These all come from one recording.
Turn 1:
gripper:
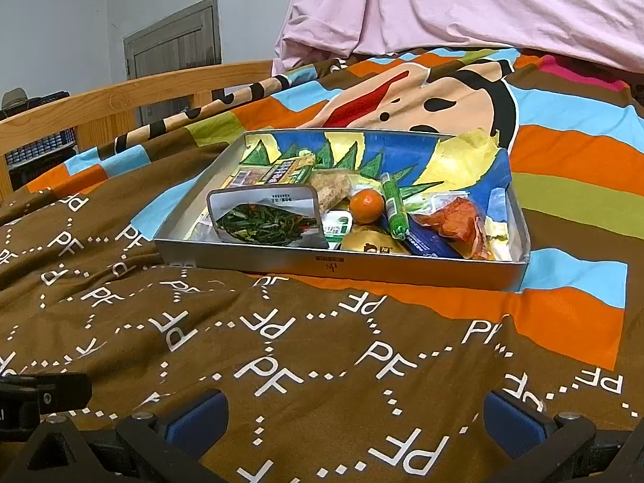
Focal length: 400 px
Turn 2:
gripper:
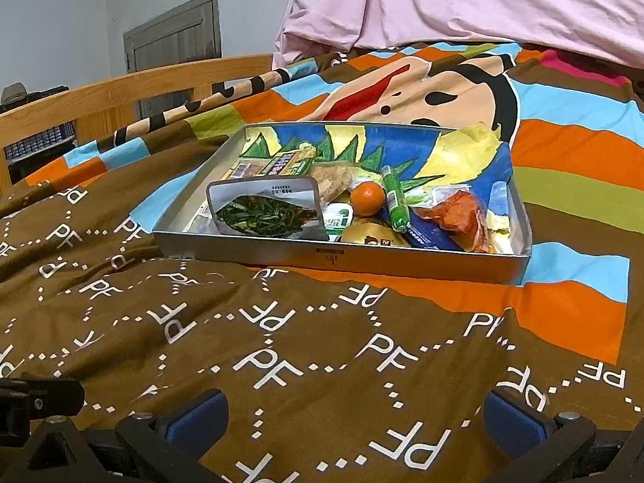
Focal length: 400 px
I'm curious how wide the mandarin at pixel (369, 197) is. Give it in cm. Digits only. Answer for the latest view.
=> 3.3
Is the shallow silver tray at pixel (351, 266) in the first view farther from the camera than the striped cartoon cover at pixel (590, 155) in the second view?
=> no
